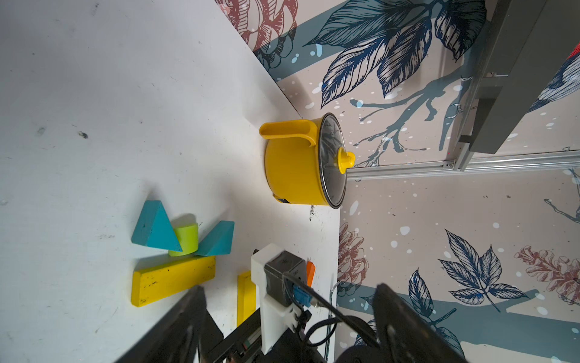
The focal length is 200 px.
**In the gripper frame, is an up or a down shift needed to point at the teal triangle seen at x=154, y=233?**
down

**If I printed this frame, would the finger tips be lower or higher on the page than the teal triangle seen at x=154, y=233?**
lower

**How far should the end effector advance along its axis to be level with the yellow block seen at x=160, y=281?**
3.2 inches

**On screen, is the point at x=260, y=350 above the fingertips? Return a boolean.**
false

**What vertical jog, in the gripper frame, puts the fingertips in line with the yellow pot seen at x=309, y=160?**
1.7 inches down

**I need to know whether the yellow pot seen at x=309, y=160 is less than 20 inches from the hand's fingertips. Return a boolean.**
true

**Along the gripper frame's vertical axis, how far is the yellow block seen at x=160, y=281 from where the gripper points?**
3.8 inches down

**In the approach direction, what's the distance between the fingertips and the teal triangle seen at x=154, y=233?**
3.5 inches

